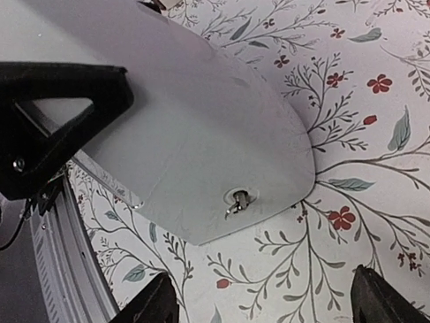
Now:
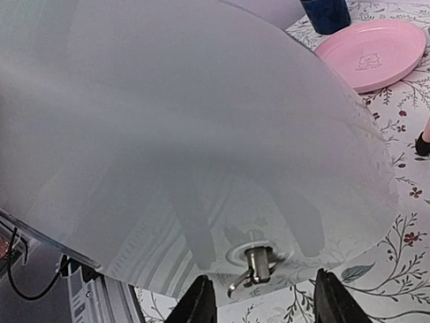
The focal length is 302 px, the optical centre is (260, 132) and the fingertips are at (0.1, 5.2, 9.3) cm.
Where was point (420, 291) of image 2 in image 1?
[352, 136]
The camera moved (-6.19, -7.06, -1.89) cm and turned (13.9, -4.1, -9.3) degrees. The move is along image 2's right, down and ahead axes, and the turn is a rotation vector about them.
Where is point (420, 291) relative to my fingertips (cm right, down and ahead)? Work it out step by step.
In image 1: (352, 136)
Lens distortion: too large to triangulate
Estimated depth ≈ 19.8 cm
Right of the camera ≈ 13.0 cm
Down from the camera ≈ 12.9 cm
Offset = (right, down, depth) - fingertips = (13.0, 12.9, 19.8) - (0.1, 5.2, 9.3) = (12.9, 7.7, 10.5) cm
Would closing now pinch that exact spot? no
